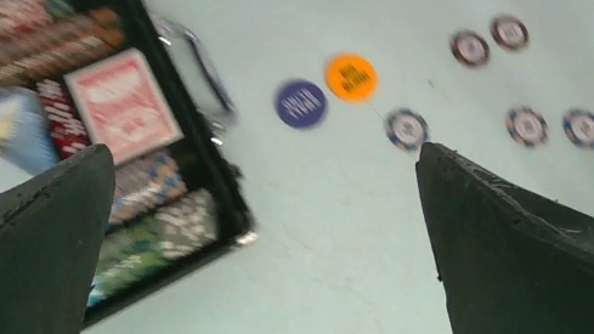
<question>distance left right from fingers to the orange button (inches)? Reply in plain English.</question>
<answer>3.2 inches right.</answer>
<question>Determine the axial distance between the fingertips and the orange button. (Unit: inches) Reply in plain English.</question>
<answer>Roughly 9.9 inches ahead of the tips.</answer>
